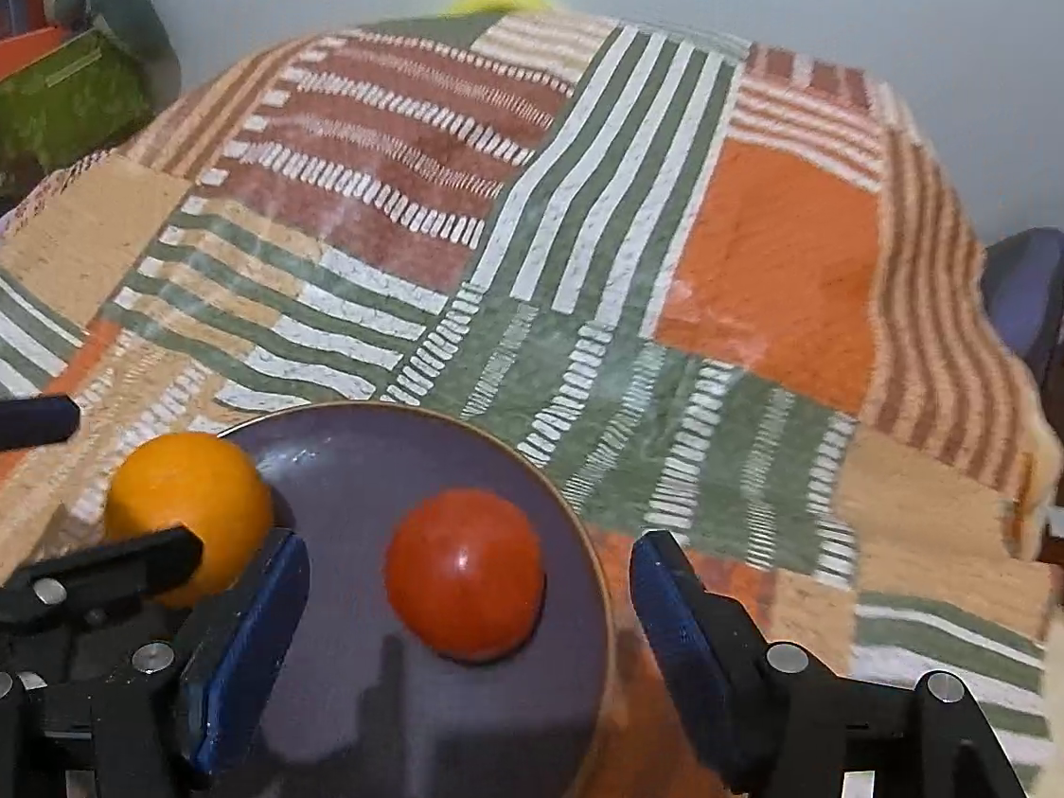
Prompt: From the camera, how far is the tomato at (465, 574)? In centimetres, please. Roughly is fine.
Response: 15 cm

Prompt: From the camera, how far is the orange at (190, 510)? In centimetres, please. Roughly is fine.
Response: 17 cm

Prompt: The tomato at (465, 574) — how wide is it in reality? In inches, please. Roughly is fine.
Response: 2 in

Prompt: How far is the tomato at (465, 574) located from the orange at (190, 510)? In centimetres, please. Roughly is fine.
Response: 9 cm

